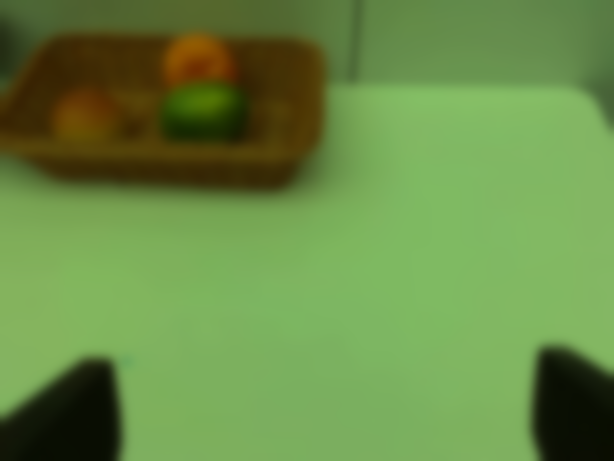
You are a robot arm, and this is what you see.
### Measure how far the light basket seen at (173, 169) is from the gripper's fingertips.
421 mm

